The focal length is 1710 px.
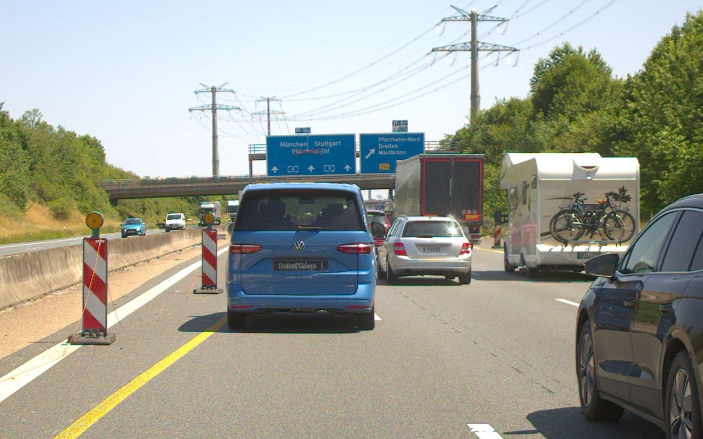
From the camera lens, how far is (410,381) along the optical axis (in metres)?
15.3

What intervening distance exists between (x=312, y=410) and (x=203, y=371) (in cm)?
324

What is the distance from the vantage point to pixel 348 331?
21.4 m

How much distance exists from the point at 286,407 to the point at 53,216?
7.02m

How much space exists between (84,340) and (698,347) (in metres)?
11.3

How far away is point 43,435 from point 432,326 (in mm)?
11076

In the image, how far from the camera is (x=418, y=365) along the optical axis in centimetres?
1665

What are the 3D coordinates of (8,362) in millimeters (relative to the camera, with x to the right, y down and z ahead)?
(-3322, 1380, 16509)

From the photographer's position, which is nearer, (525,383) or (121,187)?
(525,383)

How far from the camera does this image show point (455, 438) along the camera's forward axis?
1141cm

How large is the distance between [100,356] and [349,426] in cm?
598

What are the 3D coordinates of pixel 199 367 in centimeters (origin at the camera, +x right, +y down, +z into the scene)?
(-145, 140, 1627)

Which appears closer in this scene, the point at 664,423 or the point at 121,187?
the point at 664,423

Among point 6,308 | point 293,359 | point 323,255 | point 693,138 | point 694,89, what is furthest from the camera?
point 694,89

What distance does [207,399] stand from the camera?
1361 cm

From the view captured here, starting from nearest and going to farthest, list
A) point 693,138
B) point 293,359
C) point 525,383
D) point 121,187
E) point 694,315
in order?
point 694,315 < point 525,383 < point 293,359 < point 121,187 < point 693,138

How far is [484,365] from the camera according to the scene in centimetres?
1679

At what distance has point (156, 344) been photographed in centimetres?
1897

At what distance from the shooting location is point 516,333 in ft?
69.2

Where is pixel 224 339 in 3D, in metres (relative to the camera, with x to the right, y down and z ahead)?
(-1.48, 1.39, 19.86)

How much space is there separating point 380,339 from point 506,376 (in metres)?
4.60

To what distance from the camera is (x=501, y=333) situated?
21.1 metres

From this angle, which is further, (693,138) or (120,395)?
(693,138)
